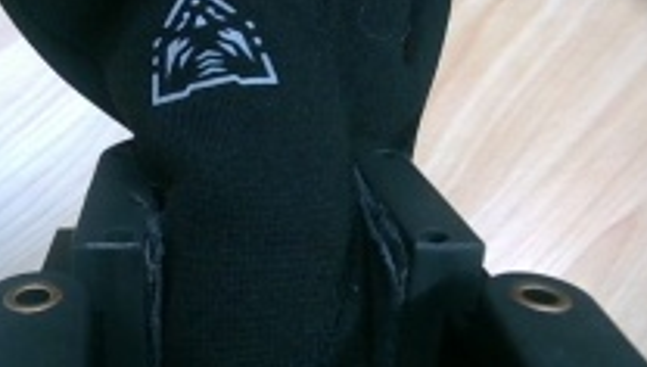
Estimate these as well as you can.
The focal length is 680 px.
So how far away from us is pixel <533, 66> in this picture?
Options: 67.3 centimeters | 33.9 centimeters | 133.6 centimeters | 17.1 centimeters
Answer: 33.9 centimeters
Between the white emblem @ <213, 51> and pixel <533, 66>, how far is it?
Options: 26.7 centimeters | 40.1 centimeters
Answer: 26.7 centimeters
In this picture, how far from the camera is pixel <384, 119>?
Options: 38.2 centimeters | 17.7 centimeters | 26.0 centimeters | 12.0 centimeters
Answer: 12.0 centimeters
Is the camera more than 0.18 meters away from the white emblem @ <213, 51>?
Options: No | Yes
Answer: No
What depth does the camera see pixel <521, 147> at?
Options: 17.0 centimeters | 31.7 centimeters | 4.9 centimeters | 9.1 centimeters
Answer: 31.7 centimeters
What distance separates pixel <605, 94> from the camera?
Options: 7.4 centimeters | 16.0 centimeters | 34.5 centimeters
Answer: 34.5 centimeters
